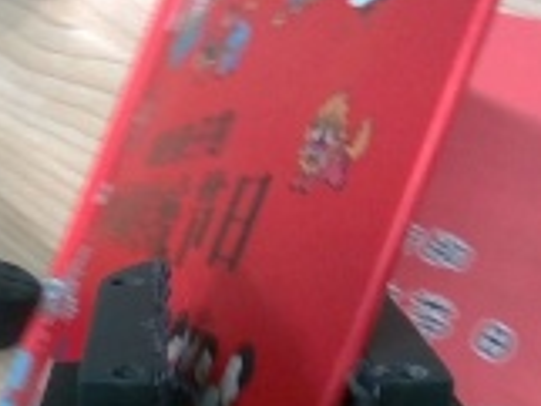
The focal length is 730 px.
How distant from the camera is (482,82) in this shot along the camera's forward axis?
21.0cm

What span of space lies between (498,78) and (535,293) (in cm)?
5.9

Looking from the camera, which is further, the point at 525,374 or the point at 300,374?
the point at 525,374

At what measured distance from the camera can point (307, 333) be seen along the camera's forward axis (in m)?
0.08

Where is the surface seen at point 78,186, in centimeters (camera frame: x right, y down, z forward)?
(-6.6, -0.6, 24.6)

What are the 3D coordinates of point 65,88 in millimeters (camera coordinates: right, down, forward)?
(-74, -41, 259)

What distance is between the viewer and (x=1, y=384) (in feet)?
0.77

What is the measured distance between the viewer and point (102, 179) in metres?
0.23

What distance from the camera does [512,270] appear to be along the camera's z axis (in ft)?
0.64

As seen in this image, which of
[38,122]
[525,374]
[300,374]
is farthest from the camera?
[38,122]

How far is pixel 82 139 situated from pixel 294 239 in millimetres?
177

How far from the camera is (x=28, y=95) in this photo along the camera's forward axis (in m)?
0.26

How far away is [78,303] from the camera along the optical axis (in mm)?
211

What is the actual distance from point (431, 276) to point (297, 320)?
121 mm

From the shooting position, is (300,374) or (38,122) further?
(38,122)

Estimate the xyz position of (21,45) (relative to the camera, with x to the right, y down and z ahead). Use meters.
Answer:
(-0.093, -0.059, 0.271)

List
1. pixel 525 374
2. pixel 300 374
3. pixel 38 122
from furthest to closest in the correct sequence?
pixel 38 122 > pixel 525 374 > pixel 300 374

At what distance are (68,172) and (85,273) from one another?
0.05m

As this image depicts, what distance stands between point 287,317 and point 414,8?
0.04m

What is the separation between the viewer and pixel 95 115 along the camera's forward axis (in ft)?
0.83

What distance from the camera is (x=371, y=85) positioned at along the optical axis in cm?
8.7

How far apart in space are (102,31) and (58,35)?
1.9cm
